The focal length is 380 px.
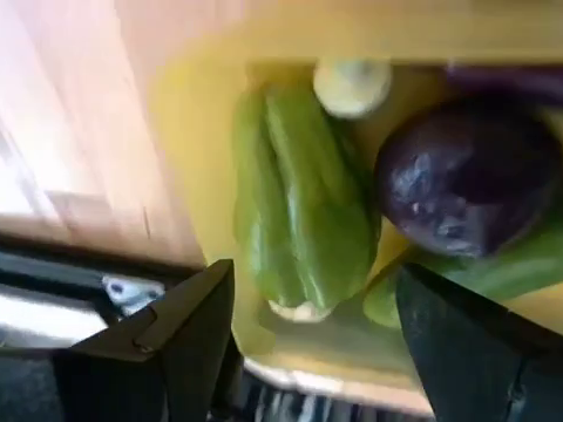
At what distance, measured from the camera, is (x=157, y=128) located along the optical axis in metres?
0.203

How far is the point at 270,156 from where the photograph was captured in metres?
0.146

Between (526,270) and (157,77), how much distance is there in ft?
0.606

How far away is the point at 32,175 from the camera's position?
0.252m

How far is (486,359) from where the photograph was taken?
0.065 metres

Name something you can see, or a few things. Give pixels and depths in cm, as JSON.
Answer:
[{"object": "dark purple eggplant", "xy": [472, 176], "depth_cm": 12.8}, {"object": "green pepper", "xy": [302, 199], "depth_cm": 15.0}]

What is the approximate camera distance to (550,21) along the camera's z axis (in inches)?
4.95

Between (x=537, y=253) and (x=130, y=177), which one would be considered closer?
(x=537, y=253)

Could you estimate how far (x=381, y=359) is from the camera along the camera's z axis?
0.232m

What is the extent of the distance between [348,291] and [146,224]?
0.519 ft

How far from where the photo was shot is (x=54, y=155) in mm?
233

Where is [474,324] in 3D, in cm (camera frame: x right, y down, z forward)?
(3.5, 2.1, 6.9)

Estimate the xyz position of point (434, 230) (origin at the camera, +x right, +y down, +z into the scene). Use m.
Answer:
(0.056, 0.007, 0.138)

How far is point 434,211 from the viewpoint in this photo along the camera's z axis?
0.135 m

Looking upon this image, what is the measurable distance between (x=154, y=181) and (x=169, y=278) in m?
0.082

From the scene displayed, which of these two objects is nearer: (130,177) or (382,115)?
(382,115)

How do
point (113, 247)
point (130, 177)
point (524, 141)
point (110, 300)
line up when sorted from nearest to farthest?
point (524, 141) → point (130, 177) → point (113, 247) → point (110, 300)

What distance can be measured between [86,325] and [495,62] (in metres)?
0.427
